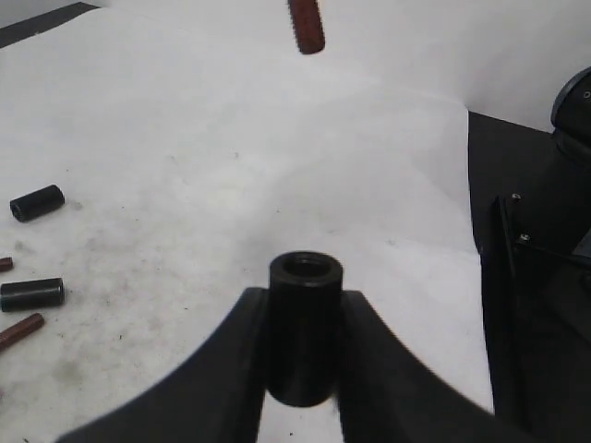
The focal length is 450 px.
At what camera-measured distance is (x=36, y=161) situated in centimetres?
41.3

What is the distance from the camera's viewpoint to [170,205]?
39.7 centimetres

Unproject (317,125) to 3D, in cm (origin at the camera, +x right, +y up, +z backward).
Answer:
(2.6, 9.3, -55.9)

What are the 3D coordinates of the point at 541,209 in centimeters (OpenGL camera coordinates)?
(23.3, -0.7, -43.8)

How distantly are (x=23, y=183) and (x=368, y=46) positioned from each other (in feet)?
1.64

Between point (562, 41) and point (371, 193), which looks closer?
point (371, 193)

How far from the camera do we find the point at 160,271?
337mm

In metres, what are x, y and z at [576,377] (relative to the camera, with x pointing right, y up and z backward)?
(0.198, -0.124, -0.324)

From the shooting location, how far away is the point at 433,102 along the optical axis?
67.8 centimetres

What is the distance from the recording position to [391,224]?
0.43 metres

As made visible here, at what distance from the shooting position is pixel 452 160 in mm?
547

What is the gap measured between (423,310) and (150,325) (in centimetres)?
19.9

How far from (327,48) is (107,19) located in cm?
34.8

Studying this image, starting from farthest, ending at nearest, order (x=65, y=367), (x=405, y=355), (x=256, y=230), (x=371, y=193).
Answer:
1. (x=371, y=193)
2. (x=256, y=230)
3. (x=65, y=367)
4. (x=405, y=355)

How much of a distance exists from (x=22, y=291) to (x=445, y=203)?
1.237 ft

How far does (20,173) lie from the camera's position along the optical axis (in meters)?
0.40

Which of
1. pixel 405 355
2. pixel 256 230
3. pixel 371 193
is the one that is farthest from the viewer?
pixel 371 193

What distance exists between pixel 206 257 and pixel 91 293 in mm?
84

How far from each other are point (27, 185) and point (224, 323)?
14.24 inches

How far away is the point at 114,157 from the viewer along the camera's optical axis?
439mm

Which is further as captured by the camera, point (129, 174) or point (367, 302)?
point (129, 174)

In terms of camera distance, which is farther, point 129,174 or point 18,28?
point 18,28

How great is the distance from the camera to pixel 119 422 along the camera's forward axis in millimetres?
62
